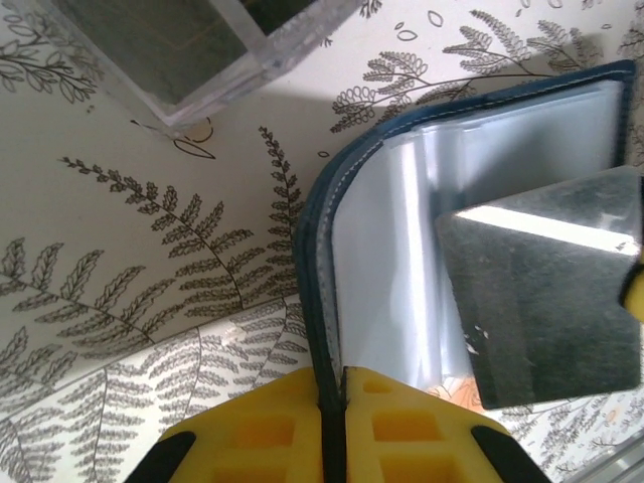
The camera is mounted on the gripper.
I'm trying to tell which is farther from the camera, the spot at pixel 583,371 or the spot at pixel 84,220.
The spot at pixel 583,371.
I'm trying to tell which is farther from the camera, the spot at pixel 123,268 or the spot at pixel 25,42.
The spot at pixel 123,268.
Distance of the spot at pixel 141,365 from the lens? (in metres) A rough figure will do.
0.10 m.
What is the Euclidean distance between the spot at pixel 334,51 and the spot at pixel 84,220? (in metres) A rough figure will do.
0.07 m.
